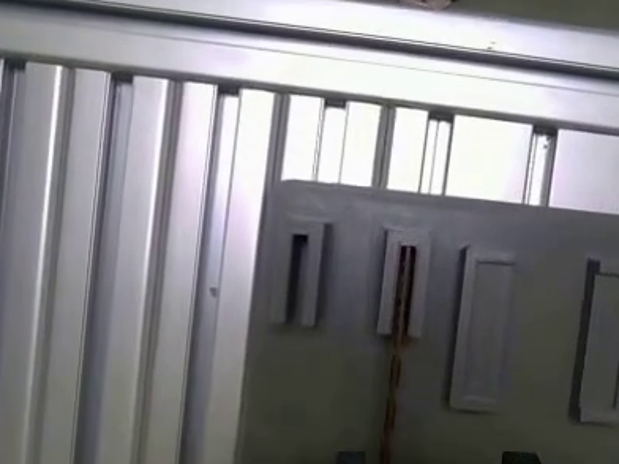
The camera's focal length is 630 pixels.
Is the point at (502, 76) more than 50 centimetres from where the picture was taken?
Nope.
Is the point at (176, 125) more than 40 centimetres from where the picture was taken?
Nope.
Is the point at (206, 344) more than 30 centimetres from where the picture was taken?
Nope.
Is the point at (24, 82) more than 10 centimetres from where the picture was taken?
Yep.
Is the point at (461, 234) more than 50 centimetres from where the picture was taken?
Nope.
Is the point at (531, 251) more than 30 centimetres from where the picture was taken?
Nope.
